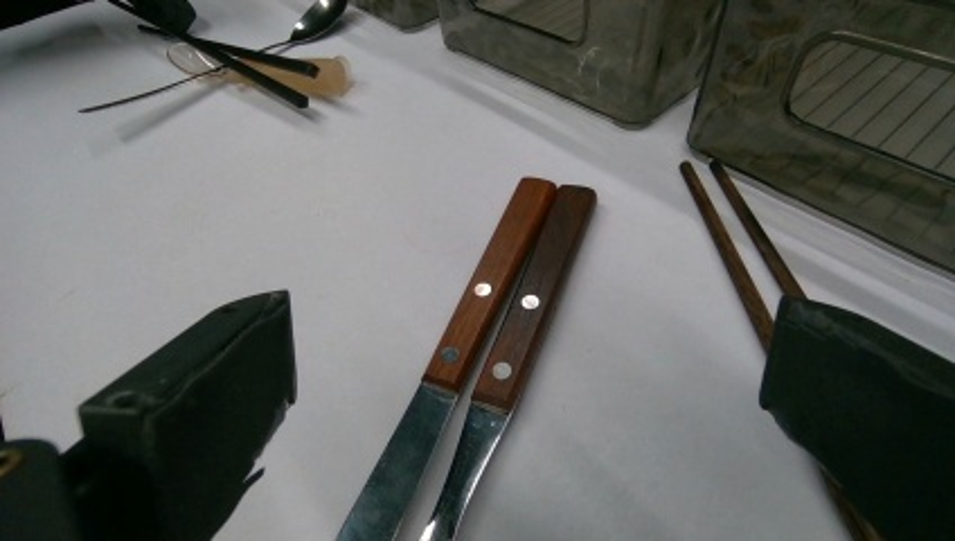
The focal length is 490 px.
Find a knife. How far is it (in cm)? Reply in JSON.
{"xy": [377, 515], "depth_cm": 12.8}
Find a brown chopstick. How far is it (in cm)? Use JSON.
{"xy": [780, 267], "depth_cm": 16.9}
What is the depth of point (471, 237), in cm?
19.8
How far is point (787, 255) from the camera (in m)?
0.17
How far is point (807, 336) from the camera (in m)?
0.07
